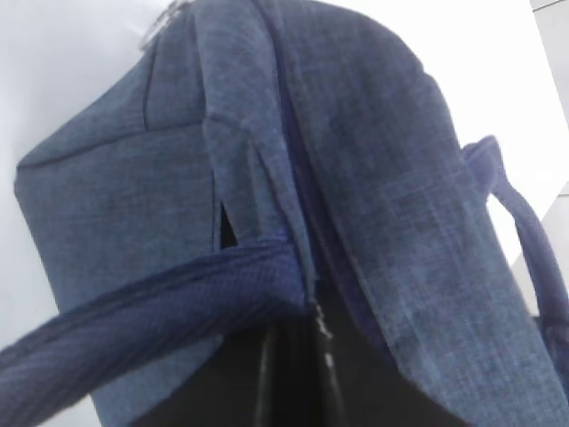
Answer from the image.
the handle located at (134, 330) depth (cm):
8.7
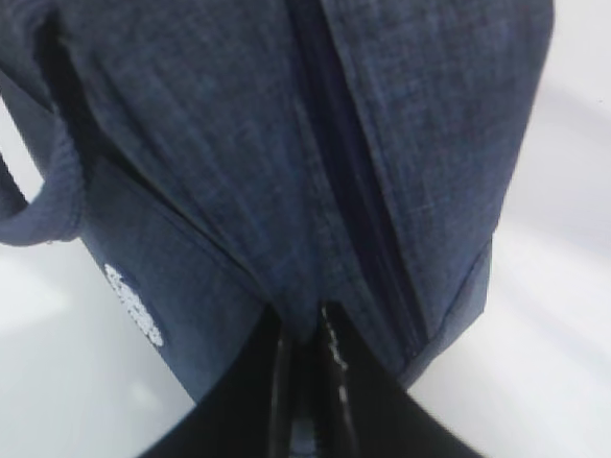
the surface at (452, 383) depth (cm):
25.4
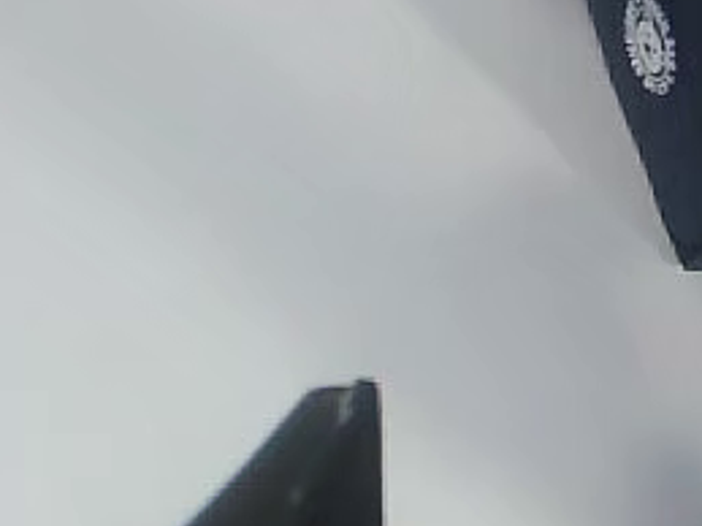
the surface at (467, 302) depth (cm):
49.0
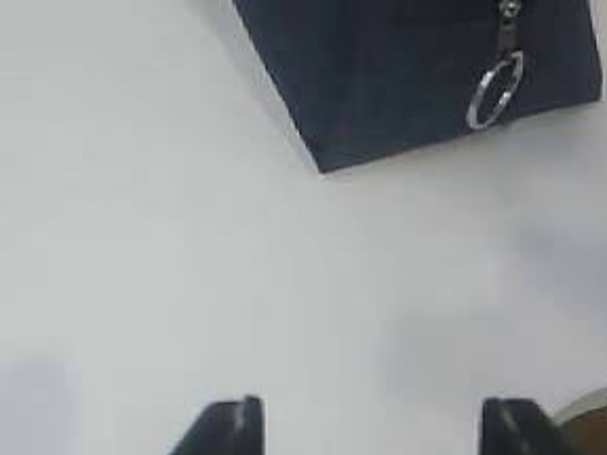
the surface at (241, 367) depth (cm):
34.3
